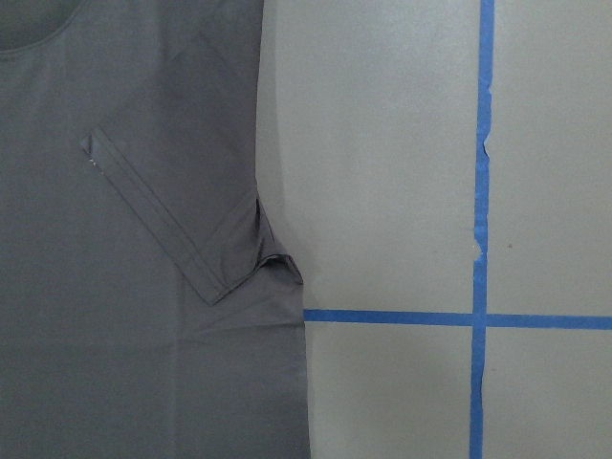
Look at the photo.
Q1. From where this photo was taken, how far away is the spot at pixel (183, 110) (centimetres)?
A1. About 35.9 cm

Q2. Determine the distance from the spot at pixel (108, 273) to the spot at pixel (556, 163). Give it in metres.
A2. About 0.364 m

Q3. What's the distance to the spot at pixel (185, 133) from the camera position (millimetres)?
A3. About 359 mm

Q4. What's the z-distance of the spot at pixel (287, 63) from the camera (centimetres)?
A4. About 34.8 cm

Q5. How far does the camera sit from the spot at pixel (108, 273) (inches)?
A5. About 14.6 in

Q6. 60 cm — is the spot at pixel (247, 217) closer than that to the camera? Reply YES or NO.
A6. YES

